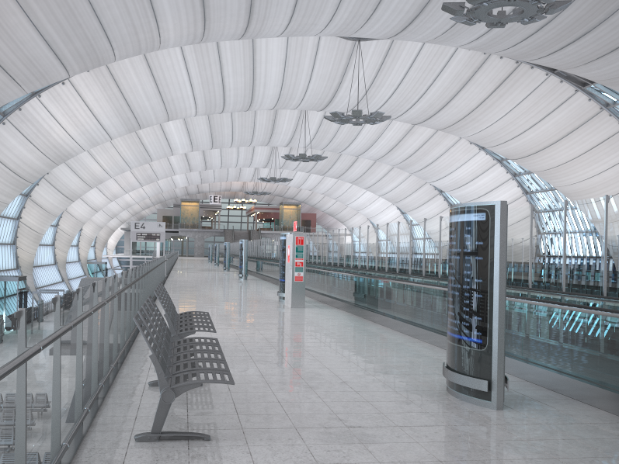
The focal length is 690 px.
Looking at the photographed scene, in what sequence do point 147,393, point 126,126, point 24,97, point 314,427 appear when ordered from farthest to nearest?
point 126,126
point 24,97
point 147,393
point 314,427

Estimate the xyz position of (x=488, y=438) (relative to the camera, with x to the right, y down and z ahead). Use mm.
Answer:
(1359, 1565, 5246)

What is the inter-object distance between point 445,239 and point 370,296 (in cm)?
198

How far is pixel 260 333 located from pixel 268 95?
37.2 m

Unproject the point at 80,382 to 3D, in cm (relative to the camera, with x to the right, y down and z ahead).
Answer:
(-176, 116, 522)

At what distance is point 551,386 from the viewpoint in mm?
7204

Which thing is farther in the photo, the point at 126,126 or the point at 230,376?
the point at 126,126

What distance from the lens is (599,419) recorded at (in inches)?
235

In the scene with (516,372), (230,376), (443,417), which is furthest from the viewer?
(516,372)

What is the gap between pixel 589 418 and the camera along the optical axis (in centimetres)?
598

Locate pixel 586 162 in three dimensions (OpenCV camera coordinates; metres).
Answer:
(19.73, -4.94, 49.85)

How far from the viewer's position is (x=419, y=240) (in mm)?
16158

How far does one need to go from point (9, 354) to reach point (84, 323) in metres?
2.49

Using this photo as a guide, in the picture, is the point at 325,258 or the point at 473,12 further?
the point at 325,258

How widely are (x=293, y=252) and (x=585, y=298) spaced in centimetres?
879

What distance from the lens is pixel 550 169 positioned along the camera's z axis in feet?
172

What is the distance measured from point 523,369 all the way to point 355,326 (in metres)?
5.38

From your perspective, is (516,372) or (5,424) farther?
(516,372)

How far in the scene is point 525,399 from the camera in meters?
6.68

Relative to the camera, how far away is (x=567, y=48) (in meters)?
33.0

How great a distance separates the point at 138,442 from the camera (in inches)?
190

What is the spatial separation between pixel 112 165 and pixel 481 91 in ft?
111

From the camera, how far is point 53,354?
4264 mm
